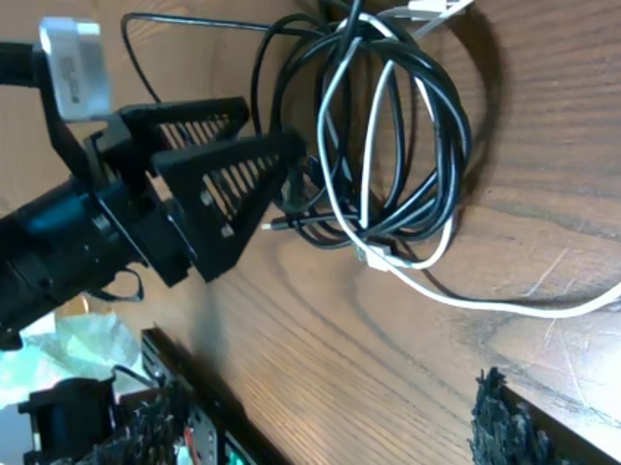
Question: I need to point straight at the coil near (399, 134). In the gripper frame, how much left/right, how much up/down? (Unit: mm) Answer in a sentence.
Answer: Shift 45 mm to the right and 31 mm up.

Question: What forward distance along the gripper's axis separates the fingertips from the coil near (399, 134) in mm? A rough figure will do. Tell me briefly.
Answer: 171 mm in the pointing direction.

